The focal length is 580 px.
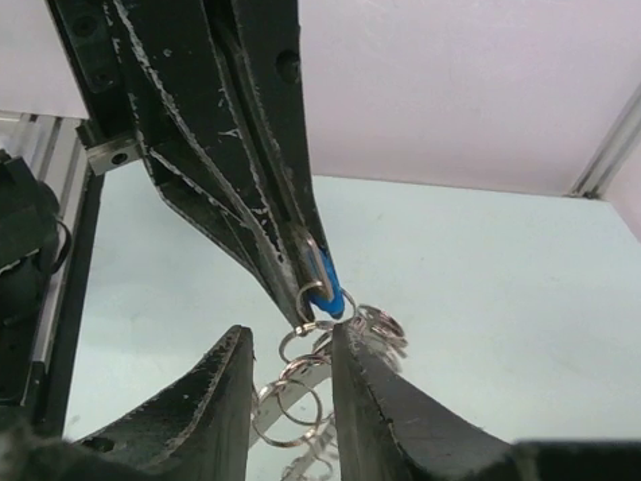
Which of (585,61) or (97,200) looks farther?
(585,61)

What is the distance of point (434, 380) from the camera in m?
0.551

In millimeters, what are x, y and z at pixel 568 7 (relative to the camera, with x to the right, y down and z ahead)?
(300, -282, 728)

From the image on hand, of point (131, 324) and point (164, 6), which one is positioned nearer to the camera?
point (164, 6)

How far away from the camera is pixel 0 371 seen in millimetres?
447

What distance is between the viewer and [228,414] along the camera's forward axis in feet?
0.300

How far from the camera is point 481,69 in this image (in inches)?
30.22

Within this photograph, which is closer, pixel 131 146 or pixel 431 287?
pixel 131 146

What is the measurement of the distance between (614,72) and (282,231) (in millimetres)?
777

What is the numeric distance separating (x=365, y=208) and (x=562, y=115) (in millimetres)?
332

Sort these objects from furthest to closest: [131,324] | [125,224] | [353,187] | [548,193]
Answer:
[548,193] > [353,187] > [125,224] > [131,324]

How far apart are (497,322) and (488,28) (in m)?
0.362

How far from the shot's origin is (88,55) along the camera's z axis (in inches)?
6.29

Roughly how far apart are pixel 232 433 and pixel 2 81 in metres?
0.732

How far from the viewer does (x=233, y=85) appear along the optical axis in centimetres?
16.1

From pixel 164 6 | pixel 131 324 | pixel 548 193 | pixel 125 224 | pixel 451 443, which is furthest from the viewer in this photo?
pixel 548 193

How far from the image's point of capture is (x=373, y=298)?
2.014 feet

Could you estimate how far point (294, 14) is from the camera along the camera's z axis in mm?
157

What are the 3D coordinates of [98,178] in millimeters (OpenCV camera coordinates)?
(-259, -72, 668)

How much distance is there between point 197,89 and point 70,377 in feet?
1.305

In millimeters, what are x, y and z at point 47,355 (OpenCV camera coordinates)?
(-233, 98, 478)

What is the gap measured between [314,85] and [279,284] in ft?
1.991

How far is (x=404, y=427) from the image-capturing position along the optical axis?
0.267 ft
